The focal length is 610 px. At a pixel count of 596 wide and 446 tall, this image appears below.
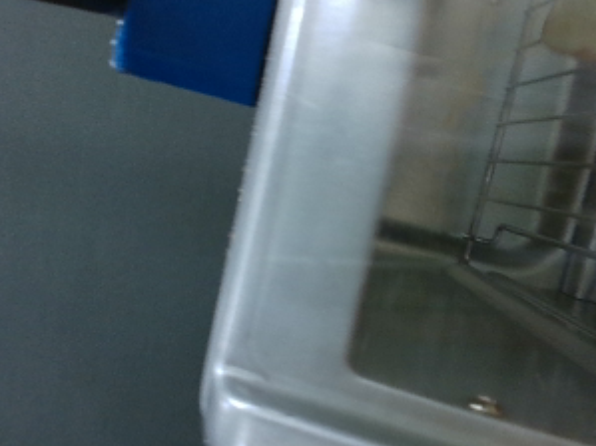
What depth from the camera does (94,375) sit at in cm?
56.7

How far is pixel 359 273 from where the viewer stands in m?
0.104

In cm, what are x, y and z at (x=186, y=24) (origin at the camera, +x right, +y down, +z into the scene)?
(-3.0, -5.4, 16.9)

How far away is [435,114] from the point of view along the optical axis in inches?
12.52

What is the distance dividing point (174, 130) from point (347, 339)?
0.424m

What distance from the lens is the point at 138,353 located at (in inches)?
22.14

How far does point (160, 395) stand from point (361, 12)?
1.742 ft

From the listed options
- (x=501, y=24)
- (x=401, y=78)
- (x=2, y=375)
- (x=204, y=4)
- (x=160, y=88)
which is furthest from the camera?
(x=2, y=375)

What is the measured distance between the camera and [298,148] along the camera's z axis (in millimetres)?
106

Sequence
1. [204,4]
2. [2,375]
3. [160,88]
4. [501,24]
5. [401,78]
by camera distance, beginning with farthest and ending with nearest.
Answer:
[2,375] > [160,88] > [501,24] > [204,4] > [401,78]

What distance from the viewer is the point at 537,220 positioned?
31.6 centimetres

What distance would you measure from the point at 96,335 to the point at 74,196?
12.9 centimetres

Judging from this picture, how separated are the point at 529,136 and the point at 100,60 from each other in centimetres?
33.6

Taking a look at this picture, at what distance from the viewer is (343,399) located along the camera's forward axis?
0.343ft

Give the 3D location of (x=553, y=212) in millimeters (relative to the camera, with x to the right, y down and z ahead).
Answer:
(132, -6, 313)

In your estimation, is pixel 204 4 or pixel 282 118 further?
pixel 204 4

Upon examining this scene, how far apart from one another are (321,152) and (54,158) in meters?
0.454

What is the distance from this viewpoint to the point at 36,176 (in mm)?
513

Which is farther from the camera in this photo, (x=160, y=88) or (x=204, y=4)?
(x=160, y=88)

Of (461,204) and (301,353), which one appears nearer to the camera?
(301,353)

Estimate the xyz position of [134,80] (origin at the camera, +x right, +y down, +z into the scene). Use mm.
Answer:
(-130, -113, 493)

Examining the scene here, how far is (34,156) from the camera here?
50.9 cm

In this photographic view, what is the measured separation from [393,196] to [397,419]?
0.743ft
